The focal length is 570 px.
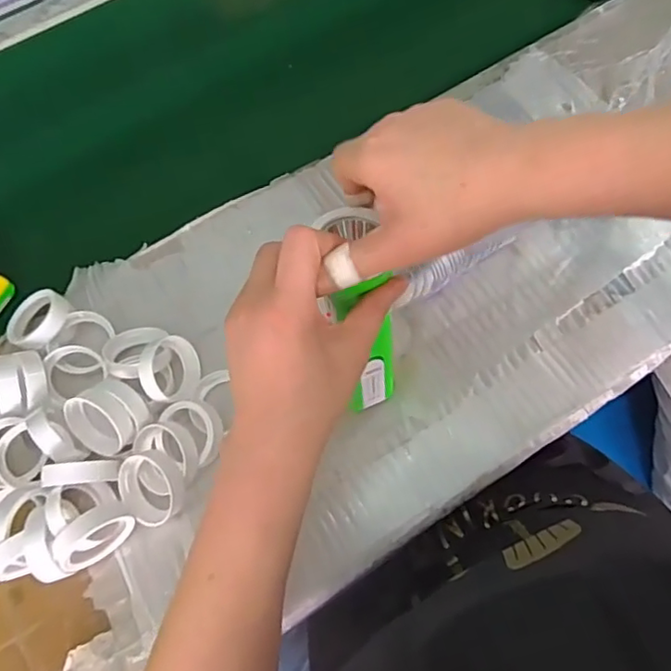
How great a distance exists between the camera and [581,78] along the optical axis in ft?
1.803

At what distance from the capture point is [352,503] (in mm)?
429

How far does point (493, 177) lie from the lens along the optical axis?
0.265 meters

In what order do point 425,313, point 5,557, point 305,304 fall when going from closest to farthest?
point 305,304
point 5,557
point 425,313

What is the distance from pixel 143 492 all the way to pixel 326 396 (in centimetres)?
21.8

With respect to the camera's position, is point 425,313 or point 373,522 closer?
point 373,522

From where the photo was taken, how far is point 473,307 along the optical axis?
482 millimetres

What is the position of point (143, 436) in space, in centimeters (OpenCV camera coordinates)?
(-14.8, 7.8, 45.7)

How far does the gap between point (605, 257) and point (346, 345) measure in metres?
0.288

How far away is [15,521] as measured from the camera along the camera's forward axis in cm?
41.7

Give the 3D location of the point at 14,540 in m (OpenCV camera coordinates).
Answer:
(-0.216, 0.138, 0.407)

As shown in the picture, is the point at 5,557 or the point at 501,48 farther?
the point at 501,48

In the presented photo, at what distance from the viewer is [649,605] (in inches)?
9.10

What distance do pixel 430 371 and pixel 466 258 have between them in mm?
112

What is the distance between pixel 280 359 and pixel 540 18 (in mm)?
645

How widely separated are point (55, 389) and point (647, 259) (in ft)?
1.673

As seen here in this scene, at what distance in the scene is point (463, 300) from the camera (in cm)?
48.5

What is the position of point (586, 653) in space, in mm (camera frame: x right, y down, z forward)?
(100, 126, 226)

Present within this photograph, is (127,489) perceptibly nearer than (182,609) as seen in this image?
No

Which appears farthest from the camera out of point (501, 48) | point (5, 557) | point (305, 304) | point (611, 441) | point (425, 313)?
point (611, 441)

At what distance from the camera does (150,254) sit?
0.537 m

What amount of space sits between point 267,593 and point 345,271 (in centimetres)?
17.7

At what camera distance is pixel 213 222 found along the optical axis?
0.542 meters
